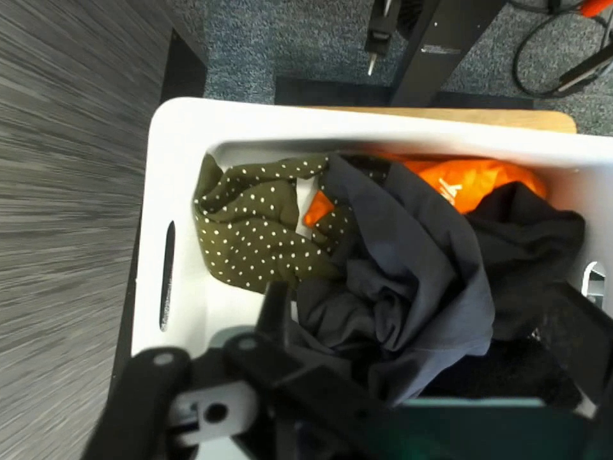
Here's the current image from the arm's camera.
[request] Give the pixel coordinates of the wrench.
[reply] This image doesn't seem to have a wrench in it.
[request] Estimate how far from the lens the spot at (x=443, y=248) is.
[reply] approximately 33.9 centimeters
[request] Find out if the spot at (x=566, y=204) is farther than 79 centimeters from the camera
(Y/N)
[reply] N
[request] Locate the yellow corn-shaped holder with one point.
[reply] No yellow corn-shaped holder in view, so I can't say.
